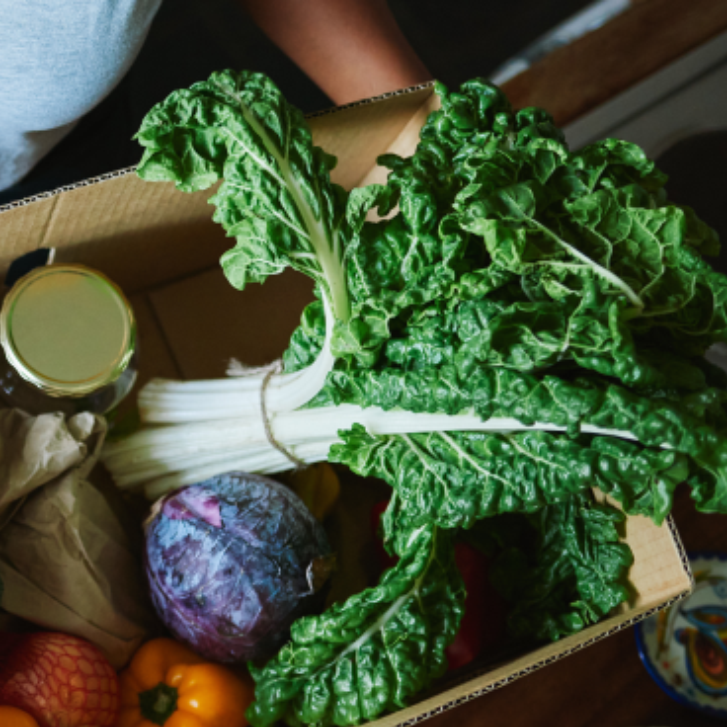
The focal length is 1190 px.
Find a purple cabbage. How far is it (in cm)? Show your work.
Location: (234, 565)
Endpoints: (214, 660), (253, 475)
Span in the image = √((253 - 214)² + (660 - 475)²) = 189 px
Physical span ≈ 11.5 cm
Depth = focal length · physical span / span in the image = 1190 · 11.5 / 189 = 72.4 cm
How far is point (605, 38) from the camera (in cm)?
86.4
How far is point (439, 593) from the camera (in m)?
0.706
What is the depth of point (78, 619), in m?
0.721
